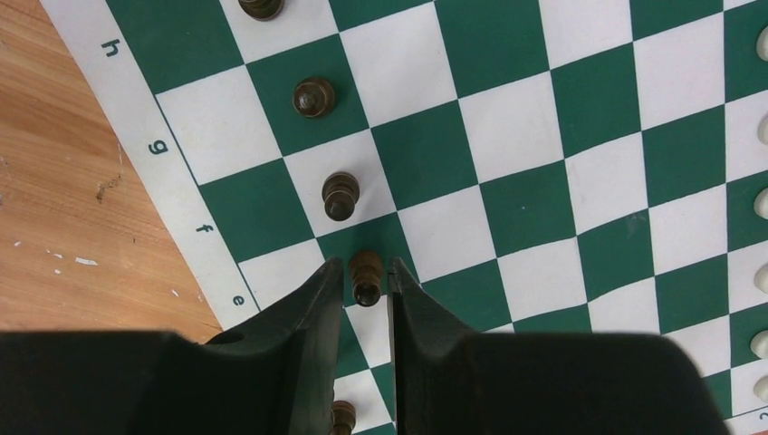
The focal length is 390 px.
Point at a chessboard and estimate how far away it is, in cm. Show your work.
Position in the image: (543, 208)
Opposite edges: (161, 217), (760, 217)
Apparent size = 760 - 161 = 599 px
Real size: about 27.5 cm
Distance from the camera = focal length * real size / apparent size = 390 * 27.5 / 599 = 17.9 cm
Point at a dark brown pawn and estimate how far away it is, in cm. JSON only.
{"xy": [367, 276], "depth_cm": 16.0}
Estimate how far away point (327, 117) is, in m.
0.155
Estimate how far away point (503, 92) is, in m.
0.157
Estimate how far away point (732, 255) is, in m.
0.191
